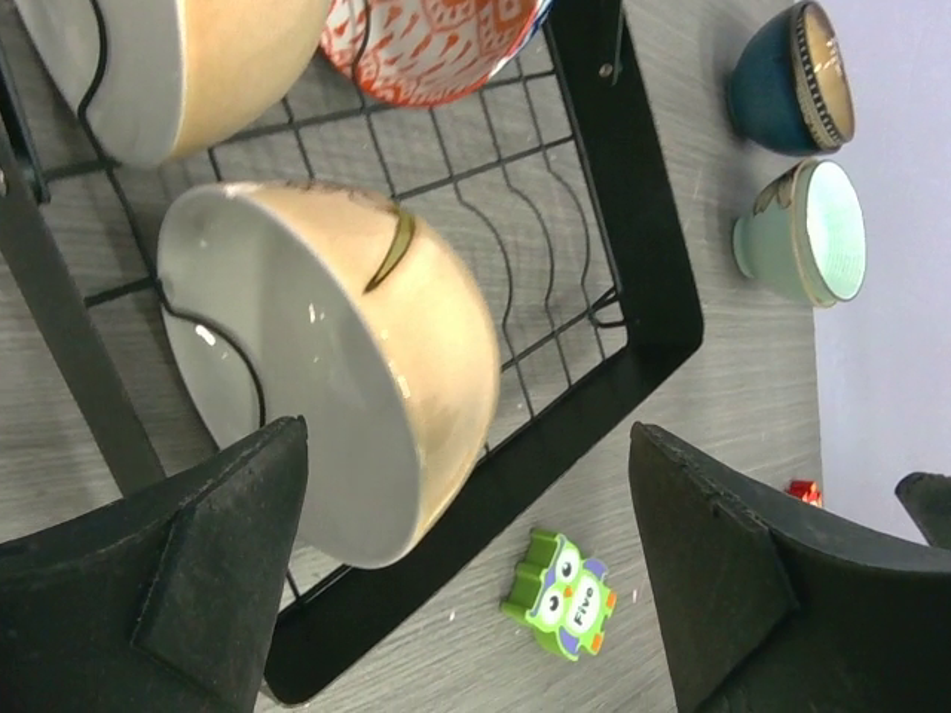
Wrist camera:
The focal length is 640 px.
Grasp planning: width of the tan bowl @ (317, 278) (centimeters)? 10.1 centimeters
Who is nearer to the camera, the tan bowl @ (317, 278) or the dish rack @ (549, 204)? the tan bowl
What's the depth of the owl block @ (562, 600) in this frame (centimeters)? 33.8 centimeters
